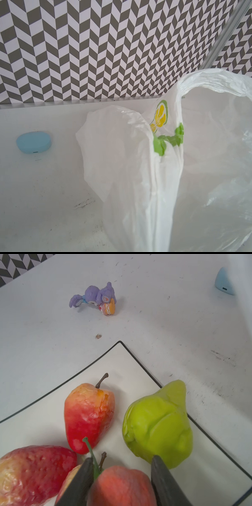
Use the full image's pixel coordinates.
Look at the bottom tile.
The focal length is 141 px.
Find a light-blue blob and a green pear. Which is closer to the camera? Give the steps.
Light-blue blob: pixel (223, 282), depth: about 25.0 cm
Green pear: pixel (157, 424), depth: about 12.3 cm
Compare the depths: 12.3 < 25.0
Closer to the camera: green pear
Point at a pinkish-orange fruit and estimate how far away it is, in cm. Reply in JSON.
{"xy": [119, 487], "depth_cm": 7.1}
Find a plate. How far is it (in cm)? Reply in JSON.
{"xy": [42, 424], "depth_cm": 19.0}
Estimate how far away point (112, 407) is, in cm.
16.3
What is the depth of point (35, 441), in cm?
18.1
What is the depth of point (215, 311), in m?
0.246
